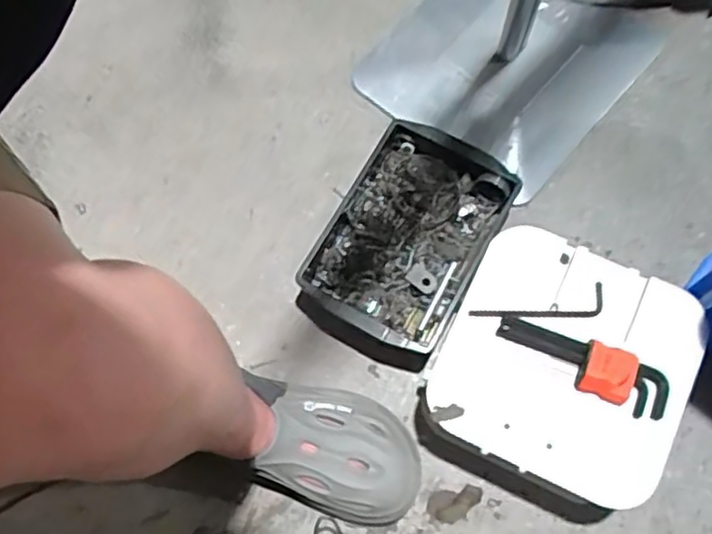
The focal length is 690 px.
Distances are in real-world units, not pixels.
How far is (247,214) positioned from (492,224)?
0.312 metres

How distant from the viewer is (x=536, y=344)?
70.7 centimetres

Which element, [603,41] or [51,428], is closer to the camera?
[51,428]

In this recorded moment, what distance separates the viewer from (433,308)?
793mm

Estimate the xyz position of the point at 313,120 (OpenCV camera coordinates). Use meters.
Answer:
(-0.056, -0.196, 0.914)

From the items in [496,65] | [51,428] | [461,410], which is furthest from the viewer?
[496,65]

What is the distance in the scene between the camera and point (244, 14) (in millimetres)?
1008

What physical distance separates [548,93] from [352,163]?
0.270 m

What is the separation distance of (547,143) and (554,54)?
11.7 centimetres

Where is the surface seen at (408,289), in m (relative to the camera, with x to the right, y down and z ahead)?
(0.061, 0.026, 0.799)

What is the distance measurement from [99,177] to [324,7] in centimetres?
38.9

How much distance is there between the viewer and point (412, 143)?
847mm

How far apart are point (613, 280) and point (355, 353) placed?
0.305 metres

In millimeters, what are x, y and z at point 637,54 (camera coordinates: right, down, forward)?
(375, -283, 914)

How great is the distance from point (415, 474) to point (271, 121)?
49.0cm

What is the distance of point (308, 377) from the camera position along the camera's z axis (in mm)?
819

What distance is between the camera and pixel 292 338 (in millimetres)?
841

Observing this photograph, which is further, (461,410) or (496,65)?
(496,65)

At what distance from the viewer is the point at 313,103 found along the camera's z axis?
916 mm

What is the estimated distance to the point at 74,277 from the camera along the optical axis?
325 millimetres

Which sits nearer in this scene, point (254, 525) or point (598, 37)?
point (254, 525)

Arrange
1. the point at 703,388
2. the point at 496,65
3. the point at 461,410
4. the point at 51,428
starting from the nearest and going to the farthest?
1. the point at 51,428
2. the point at 461,410
3. the point at 703,388
4. the point at 496,65

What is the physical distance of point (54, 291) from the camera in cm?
30.6
